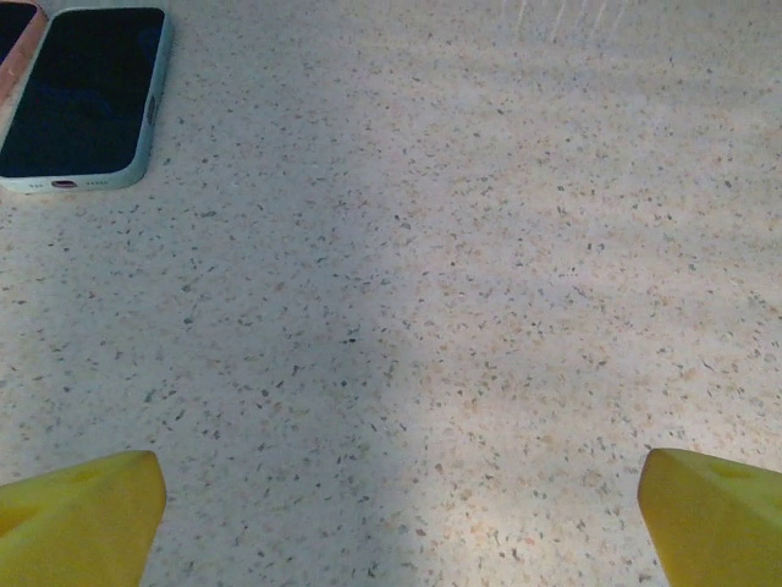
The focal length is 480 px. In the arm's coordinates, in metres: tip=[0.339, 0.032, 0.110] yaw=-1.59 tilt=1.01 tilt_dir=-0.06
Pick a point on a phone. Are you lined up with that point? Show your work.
Phone: pixel (82, 122)
Where the gripper would land if it went straight down: (385, 529)
Error right in the picture ≈ -0.168 m
Error up in the picture ≈ 0.202 m
Picture right, in the arm's axes = (cos(yaw), sin(yaw)) = (cos(-1.59), sin(-1.59)) = (-0.019, -1.000)
Picture up, in the arm's axes = (-sin(yaw), cos(yaw)) = (1.000, -0.019)
Move = error right * picture right + error up * picture up = -0.168 * (-0.019, -1.000) + 0.202 * (1.000, -0.019) = (0.205, 0.164) m
Target = tip + move = (0.339, 0.032) + (0.205, 0.164) = (0.544, 0.196) m
Length of the move = sqrt(0.205^2 + 0.164^2) = 0.263 m
Lined up (within 0.02 m)? 0.263 >= 0.02, so no
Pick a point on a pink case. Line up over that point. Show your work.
Pink case: pixel (26, 51)
Where the gripper would land if it went straight down: (385, 529)
Error right in the picture ≈ -0.224 m
Error up in the picture ≈ 0.267 m
Picture right, in the arm's axes = (cos(yaw), sin(yaw)) = (cos(-1.59), sin(-1.59)) = (-0.019, -1.000)
Picture up, in the arm's axes = (-sin(yaw), cos(yaw)) = (1.000, -0.019)
Move = error right * picture right + error up * picture up = -0.224 * (-0.019, -1.000) + 0.267 * (1.000, -0.019) = (0.271, 0.219) m
Target = tip + move = (0.339, 0.032) + (0.271, 0.219) = (0.610, 0.251) m
Length of the move = sqrt(0.271^2 + 0.219^2) = 0.348 m
Lined up before moving (within 0.02 m)? 0.348 >= 0.02, so no
